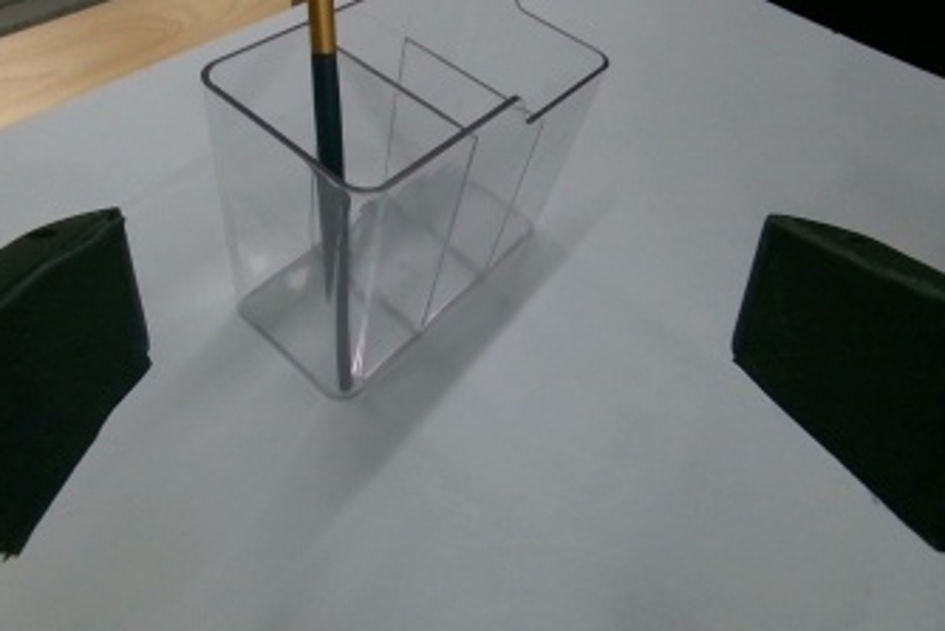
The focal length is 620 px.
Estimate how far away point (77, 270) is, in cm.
7.4
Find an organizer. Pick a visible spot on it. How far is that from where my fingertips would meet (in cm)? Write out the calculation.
Where the fingertips would meet: at (431, 264), depth ~ 10.8 cm
Organizer: at (366, 244), depth ~ 15.0 cm
Ahead = object depth - fingertip depth = 15.0 - 10.8 = 4.2 cm
Right of the fingertips ~ -1.4 cm
Down from the fingertips ~ -0.7 cm
Distance = sqrt(ahead**2 + right**2 + down**2) = sqrt(4.2**2 + (-1.4)**2 + (-0.7)**2) = 4.5 cm
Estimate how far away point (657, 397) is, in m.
0.233
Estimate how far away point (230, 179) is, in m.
0.171
